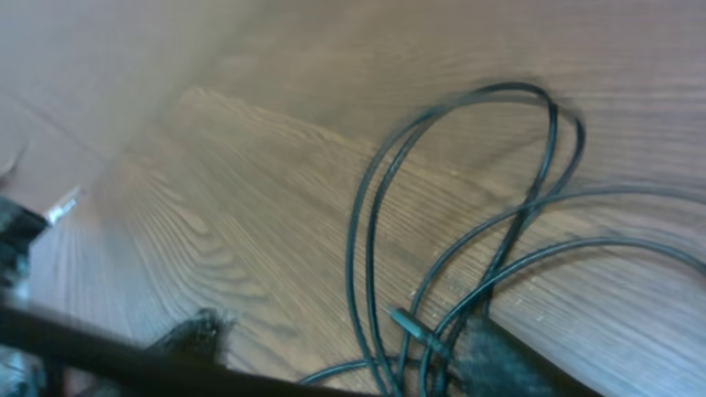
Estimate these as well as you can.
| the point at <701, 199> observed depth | 17.8 centimetres. |
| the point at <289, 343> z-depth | 25.0 centimetres. |
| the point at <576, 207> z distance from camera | 20.7 centimetres. |
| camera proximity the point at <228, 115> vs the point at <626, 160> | The point at <626, 160>. |
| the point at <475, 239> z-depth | 22.6 centimetres. |
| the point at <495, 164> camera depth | 25.2 centimetres. |
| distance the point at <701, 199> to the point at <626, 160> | 4.0 centimetres. |
